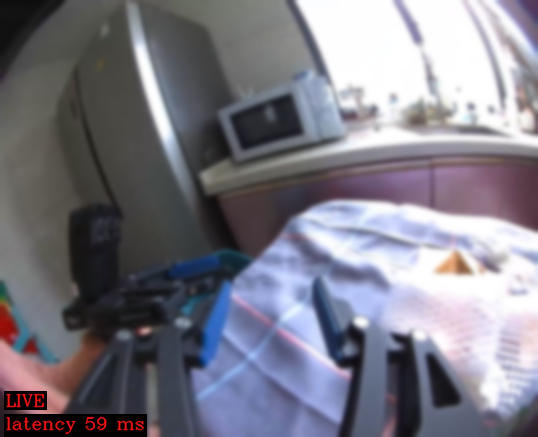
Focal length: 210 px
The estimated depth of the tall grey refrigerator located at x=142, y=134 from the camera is 547 mm.
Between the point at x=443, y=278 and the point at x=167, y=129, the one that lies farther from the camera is the point at x=167, y=129.
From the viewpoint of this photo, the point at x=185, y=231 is 726 mm away.
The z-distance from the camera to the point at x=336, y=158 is 522 mm.
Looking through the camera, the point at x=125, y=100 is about 480 mm away.
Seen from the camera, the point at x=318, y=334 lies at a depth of 193 mm.
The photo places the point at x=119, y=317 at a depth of 108 mm.
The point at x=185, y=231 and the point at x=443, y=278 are 763 mm apart.
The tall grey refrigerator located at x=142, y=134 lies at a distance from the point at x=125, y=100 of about 170 mm.
